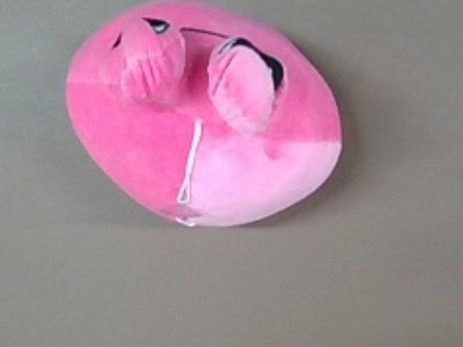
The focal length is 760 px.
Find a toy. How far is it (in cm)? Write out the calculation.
Location: (202, 115)
Endpoints: (111, 20), (295, 204)
Size in the image = √((295 - 111)² + (204 - 20)²) = 260 px
Actual size ≈ 16.7 cm
Distance from the camera = focal length × actual size / size in the image = 760 × 16.7 / 260 = 48.8 cm
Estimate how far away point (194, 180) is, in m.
0.482
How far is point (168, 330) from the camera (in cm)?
62.6
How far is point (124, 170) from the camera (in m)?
0.499
